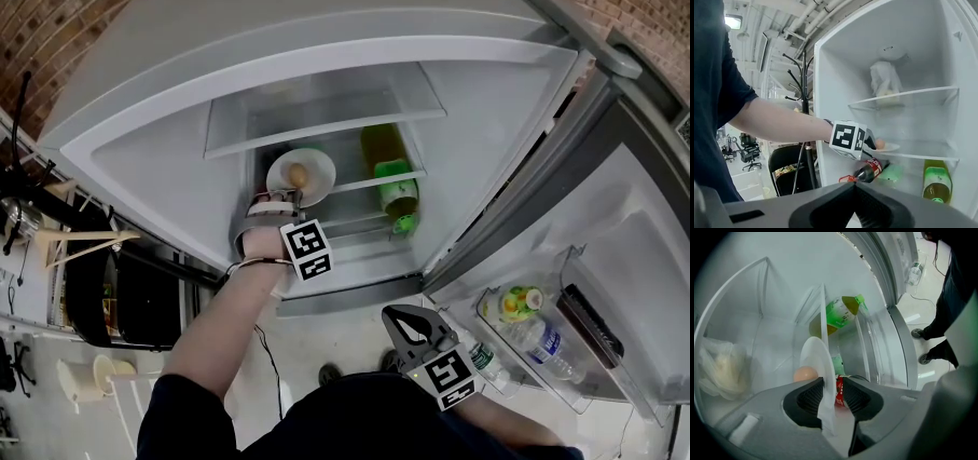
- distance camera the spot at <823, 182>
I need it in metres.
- 0.358 meters
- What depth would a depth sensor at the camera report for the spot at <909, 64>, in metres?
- 0.432 meters
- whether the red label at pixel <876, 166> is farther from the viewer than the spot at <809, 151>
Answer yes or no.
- No
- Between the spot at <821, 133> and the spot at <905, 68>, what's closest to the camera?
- The spot at <821, 133>
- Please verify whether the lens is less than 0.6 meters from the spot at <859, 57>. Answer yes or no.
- Yes
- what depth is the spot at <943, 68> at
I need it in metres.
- 0.278 meters
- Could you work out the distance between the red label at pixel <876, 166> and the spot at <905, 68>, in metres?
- 0.536 meters
